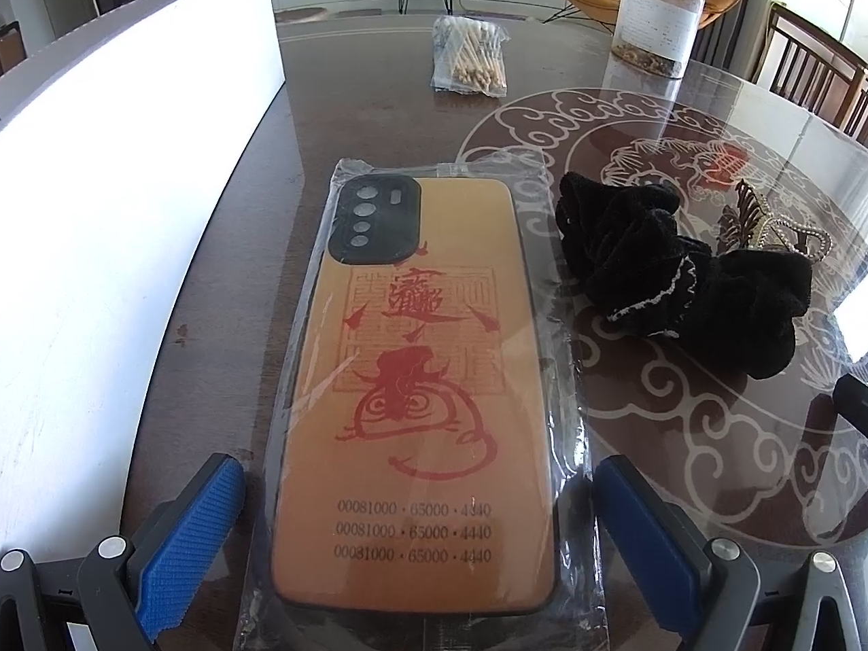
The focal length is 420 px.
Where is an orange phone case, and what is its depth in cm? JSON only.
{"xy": [416, 497], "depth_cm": 9.6}
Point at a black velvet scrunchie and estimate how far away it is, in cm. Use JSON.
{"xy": [729, 307], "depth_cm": 10.8}
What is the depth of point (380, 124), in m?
0.21
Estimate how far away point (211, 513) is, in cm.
8.7
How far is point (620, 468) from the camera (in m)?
0.09
